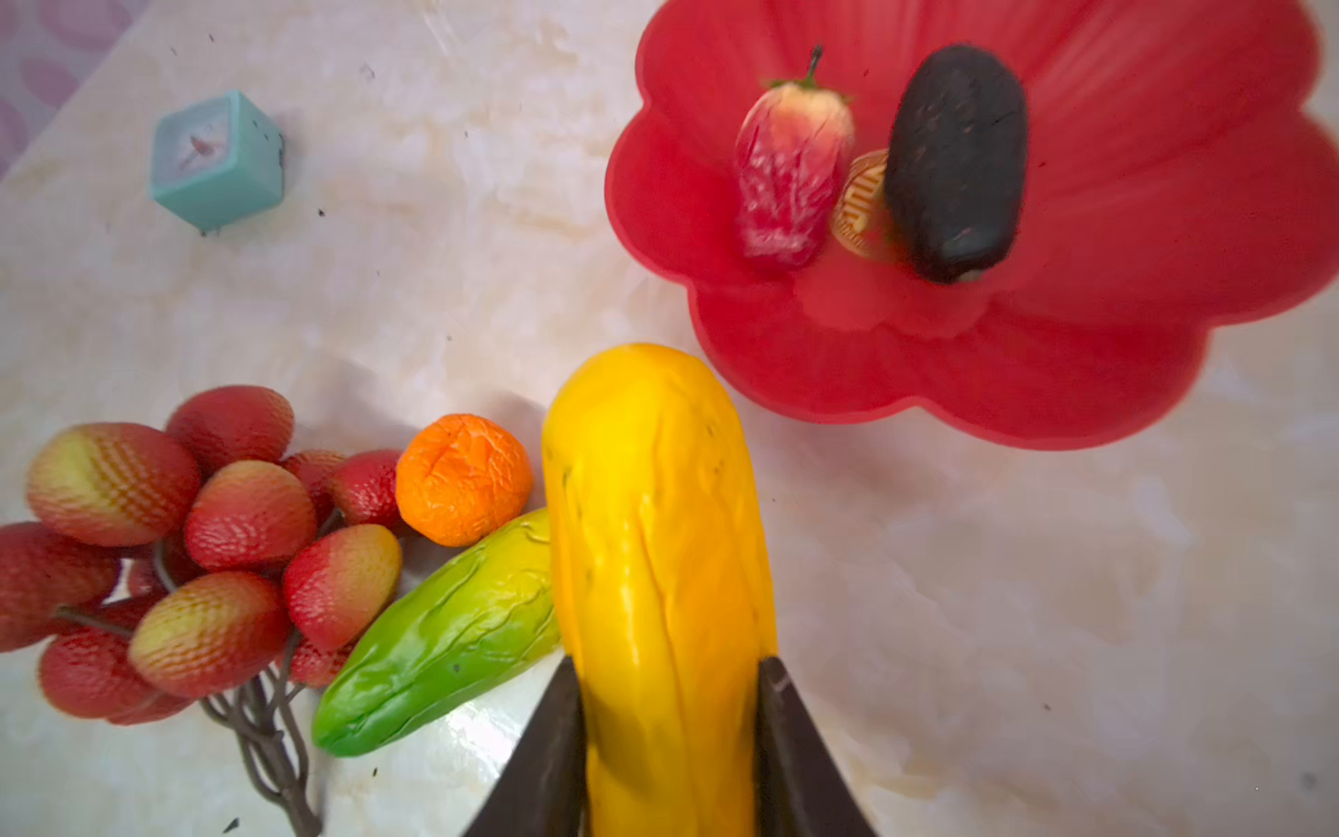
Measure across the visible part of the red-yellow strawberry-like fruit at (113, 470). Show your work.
Real size ≈ 3.7 cm
Edges: (113, 423), (113, 546)
Apparent size = 546 − 423 = 123 px
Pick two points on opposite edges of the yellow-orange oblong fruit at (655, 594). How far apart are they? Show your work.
Real size ≈ 4.0 cm
Edges: (556, 607), (770, 581)
Apparent size = √((770 − 556)² + (607 − 581)²) = 216 px
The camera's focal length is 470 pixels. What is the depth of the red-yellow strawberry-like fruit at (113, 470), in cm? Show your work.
Distance = focal length × real size / apparent size = 470 × 3.7 / 123 = 14.1 cm
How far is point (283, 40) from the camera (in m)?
0.346
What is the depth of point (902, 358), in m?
0.190
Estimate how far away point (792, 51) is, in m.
0.236
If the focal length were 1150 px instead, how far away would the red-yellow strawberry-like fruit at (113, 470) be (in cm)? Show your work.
Distance = focal length × real size / apparent size = 1150 × 3.7 / 123 = 34.6 cm
